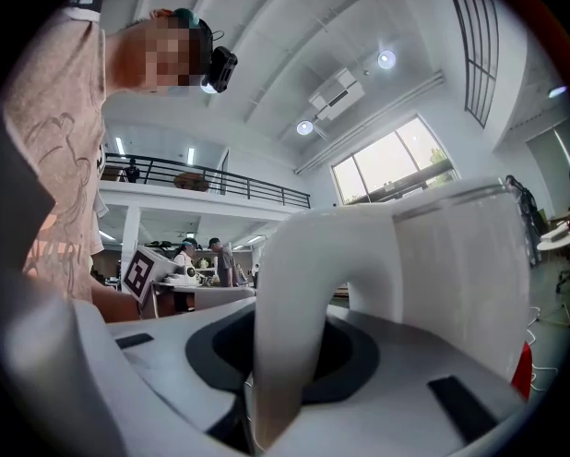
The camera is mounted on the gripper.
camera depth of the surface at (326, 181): 13.8 feet.
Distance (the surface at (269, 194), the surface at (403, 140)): 13.1 feet.
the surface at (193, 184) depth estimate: 8.8 feet.
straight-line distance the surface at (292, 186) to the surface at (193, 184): 9.7 feet.
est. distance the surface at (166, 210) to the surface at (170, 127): 8.3 feet.
